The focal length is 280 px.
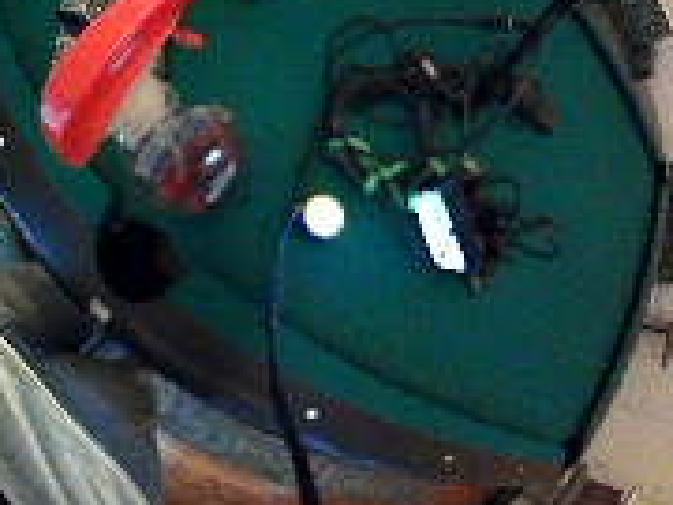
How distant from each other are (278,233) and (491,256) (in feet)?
0.910

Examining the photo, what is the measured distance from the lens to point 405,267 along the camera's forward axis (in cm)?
40.1

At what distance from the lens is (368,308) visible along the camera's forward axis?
0.398m

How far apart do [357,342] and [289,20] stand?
19.00 inches

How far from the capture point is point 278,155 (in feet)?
1.135

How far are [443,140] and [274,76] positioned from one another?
0.269 m

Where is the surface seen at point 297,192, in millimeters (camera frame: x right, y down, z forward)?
(-50, -75, 352)

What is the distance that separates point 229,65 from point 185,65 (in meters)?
0.067

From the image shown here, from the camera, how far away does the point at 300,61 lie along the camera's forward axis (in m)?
0.336

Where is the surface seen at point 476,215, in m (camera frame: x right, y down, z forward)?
(0.169, -0.040, 0.320)

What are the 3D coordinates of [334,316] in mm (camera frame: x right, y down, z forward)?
(-2, 88, 391)

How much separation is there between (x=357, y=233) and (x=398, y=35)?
1.063ft

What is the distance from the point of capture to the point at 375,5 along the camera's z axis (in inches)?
13.63

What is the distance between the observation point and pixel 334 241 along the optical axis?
14.98 inches

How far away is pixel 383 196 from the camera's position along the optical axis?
38.4 centimetres

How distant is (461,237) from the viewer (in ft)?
1.079

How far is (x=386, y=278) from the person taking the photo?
1.307 ft

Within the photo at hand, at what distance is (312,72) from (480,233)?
31.1cm
